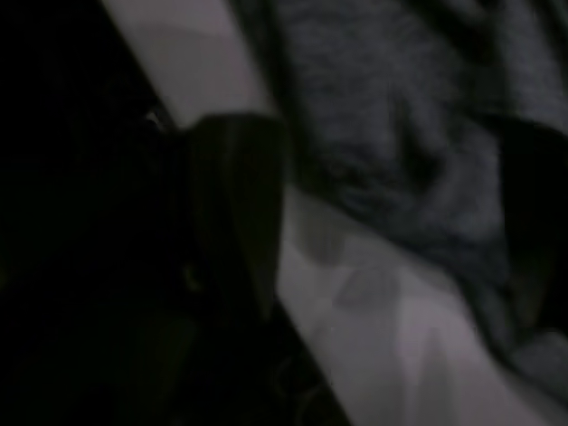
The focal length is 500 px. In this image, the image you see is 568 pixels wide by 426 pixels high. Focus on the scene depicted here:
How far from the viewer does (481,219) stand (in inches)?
5.81

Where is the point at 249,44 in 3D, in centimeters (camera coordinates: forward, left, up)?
(16.5, 1.0, 5.5)

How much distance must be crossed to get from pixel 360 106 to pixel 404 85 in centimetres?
1.7

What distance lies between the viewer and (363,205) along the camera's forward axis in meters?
0.16

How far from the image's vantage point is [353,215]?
159 mm

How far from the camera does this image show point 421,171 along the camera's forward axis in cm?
15.4

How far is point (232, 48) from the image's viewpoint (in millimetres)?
166

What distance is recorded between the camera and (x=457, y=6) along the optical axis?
158mm

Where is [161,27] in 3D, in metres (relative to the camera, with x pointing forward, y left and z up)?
(0.170, 0.038, 0.060)

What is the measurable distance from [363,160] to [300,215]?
0.089 feet

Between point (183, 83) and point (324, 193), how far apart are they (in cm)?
5.8

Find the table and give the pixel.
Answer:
[426, 370]

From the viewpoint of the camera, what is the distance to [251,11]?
165 mm

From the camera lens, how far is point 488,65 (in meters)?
0.16
